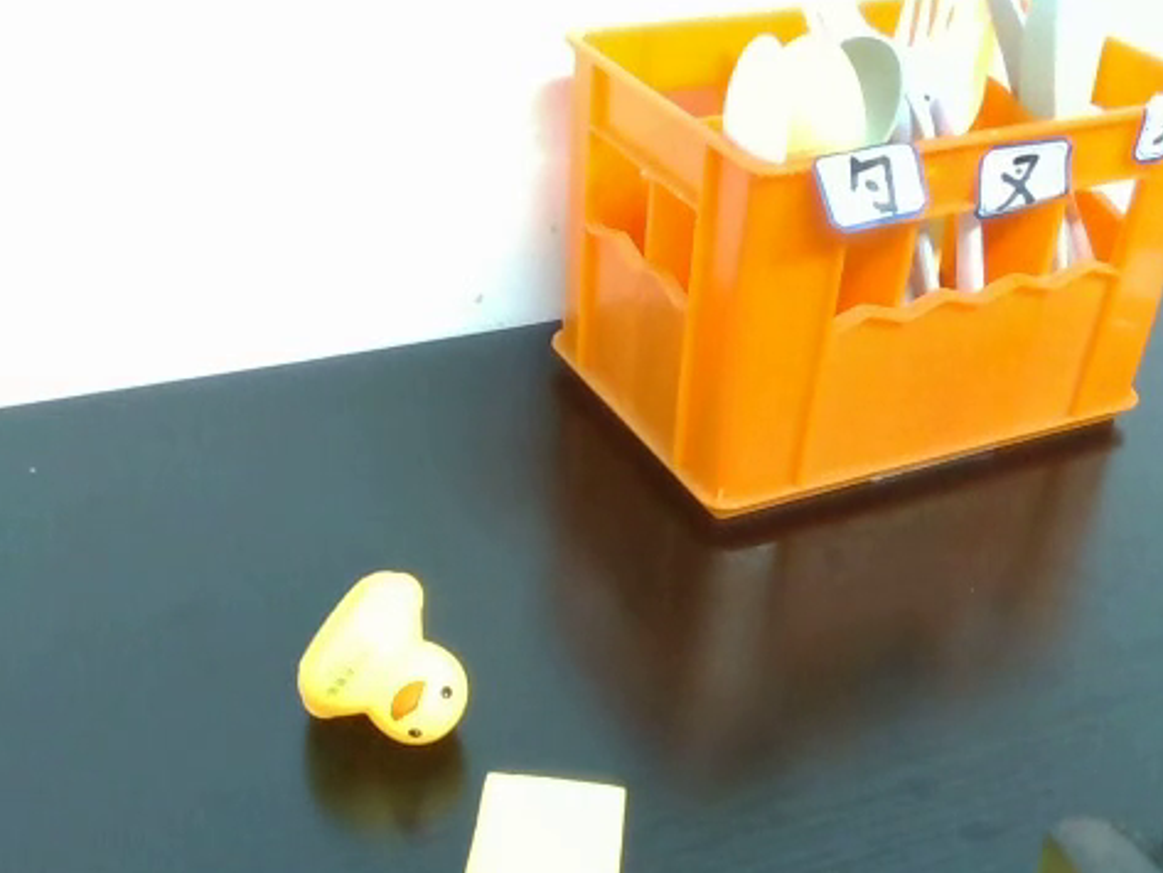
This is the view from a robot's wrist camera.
Q: Width across the yellow toy duck at 370,662, please.
A: roughly 4.6 cm
Q: how far apart the yellow block at 549,834 and the yellow toy duck at 370,662
A: roughly 8.7 cm
